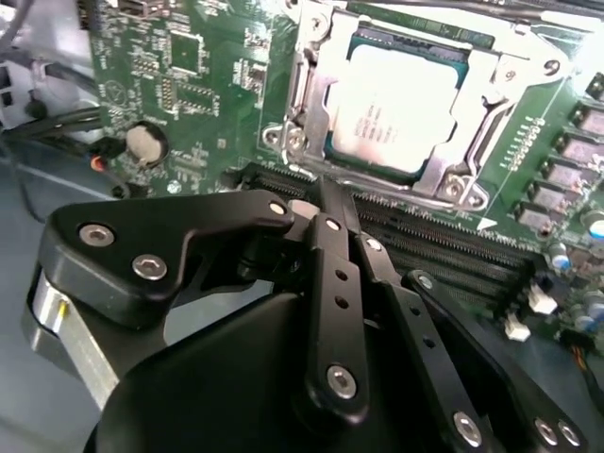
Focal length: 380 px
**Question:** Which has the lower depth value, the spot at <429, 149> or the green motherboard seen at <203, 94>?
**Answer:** spot at <429, 149>

